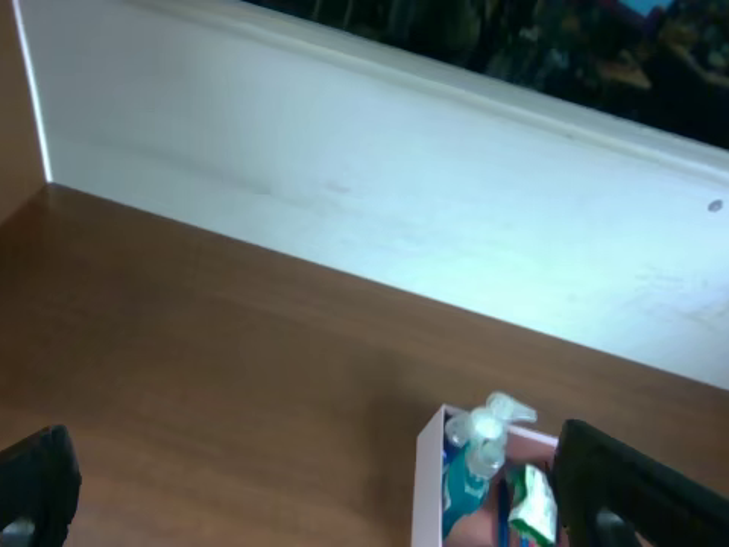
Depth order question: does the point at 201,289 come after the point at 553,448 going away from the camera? Yes.
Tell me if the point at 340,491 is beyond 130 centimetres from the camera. No.
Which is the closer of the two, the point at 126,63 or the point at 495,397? The point at 495,397.
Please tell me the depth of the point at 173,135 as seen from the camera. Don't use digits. Seventy-eight centimetres.
